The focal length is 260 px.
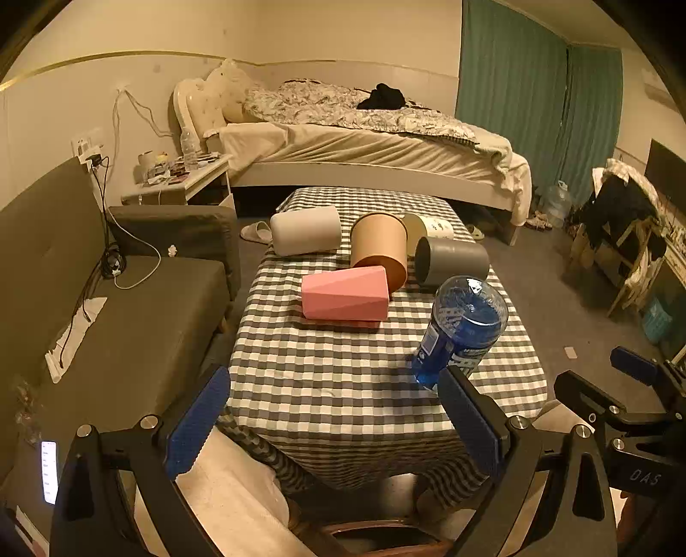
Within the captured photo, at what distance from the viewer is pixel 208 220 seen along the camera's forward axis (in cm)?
69.9

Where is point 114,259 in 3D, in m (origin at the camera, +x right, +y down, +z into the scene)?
(-0.763, -0.121, 0.681)

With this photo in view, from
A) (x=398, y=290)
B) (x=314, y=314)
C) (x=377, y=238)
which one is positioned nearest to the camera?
(x=314, y=314)

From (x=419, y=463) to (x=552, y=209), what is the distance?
271.1cm

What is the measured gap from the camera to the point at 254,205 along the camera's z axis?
1.644 metres

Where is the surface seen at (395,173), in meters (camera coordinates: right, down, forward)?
(0.333, -0.637, 1.273)

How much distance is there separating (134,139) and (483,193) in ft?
6.125

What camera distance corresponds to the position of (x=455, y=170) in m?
1.238

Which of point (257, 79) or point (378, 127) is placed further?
point (257, 79)

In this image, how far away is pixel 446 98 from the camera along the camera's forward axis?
202.1cm

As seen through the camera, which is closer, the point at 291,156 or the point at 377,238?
the point at 377,238

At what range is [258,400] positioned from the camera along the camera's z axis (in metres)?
0.239

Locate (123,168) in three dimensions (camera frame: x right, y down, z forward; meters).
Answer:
(-0.940, -0.562, 0.800)

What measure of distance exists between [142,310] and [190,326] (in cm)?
16.4

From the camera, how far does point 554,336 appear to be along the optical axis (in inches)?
36.39

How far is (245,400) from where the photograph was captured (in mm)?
239

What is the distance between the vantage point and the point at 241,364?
0.267 meters

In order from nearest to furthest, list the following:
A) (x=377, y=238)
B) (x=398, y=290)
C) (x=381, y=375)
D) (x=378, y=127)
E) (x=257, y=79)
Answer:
1. (x=381, y=375)
2. (x=377, y=238)
3. (x=398, y=290)
4. (x=378, y=127)
5. (x=257, y=79)

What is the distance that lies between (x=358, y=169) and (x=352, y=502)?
4.626 ft

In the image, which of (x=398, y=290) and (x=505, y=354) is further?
(x=398, y=290)

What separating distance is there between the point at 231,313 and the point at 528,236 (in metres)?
2.118

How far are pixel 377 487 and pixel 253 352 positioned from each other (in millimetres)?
573

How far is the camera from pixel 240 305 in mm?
1035
